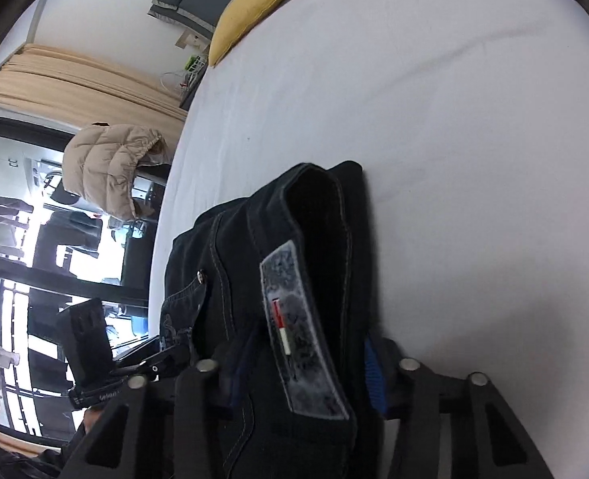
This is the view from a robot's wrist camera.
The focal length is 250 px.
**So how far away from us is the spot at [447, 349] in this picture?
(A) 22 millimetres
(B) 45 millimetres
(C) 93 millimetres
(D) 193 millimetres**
C

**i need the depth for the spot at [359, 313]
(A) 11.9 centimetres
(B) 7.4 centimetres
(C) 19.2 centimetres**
A

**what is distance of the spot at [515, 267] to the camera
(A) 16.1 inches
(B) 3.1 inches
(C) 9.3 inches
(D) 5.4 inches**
B

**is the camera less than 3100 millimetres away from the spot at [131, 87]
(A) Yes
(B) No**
A

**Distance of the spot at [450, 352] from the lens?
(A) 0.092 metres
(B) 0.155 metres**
A

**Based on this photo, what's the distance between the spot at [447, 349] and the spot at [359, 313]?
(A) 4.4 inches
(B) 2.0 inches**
B

